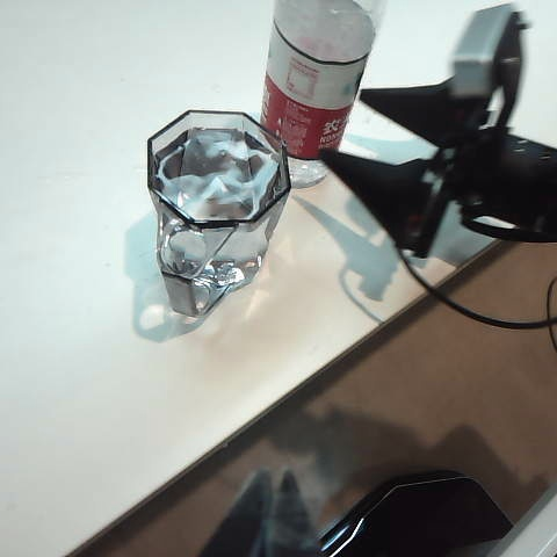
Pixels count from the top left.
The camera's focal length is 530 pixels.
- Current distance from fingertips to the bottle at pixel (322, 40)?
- Around 27.5 centimetres, I'd say.
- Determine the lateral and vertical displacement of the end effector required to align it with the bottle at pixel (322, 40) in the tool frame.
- Move the gripper 0.5 centimetres to the right and 5.3 centimetres up.
